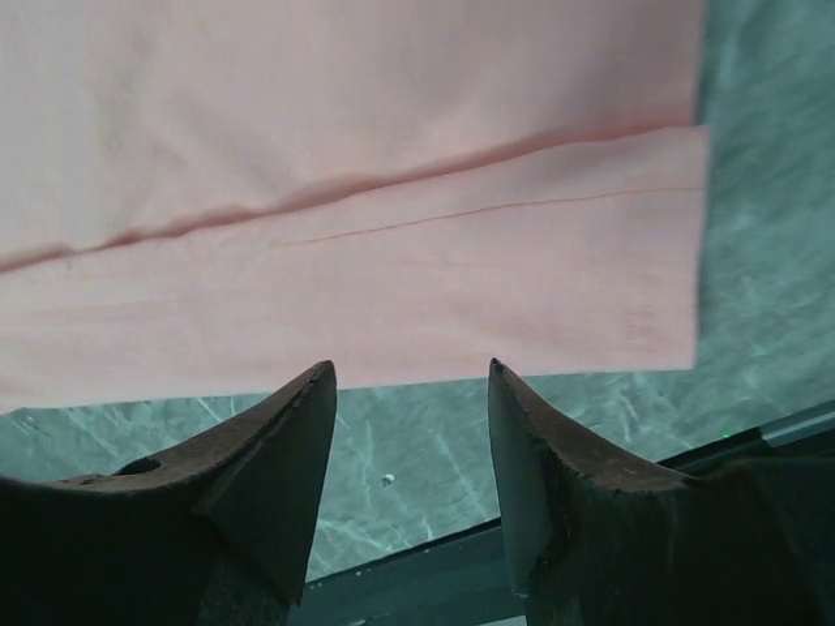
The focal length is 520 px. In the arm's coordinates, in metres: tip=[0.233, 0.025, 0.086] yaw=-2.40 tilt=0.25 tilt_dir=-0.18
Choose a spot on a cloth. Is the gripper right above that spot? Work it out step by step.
Cloth: pixel (405, 189)
Going straight down, the gripper lands at: (446, 238)
Error right in the image ≈ -0.016 m
Error up in the image ≈ 0.021 m
Image right, in the arm's axes = (cos(yaw), sin(yaw)) = (cos(-2.40), sin(-2.40)) = (-0.737, -0.675)
Image up, in the arm's axes = (-sin(yaw), cos(yaw)) = (0.675, -0.737)
Move = error right × image right + error up × image up = -0.016 × (-0.737, -0.675) + 0.021 × (0.675, -0.737) = (0.026, -0.005) m
New position = tip + move = (0.233, 0.025) + (0.026, -0.005) = (0.259, 0.020) m
Length of the move = √(0.026² + (-0.005)²) = 0.026 m
Lined up (within 0.02 m)? 0.026 ≥ 0.02, so no
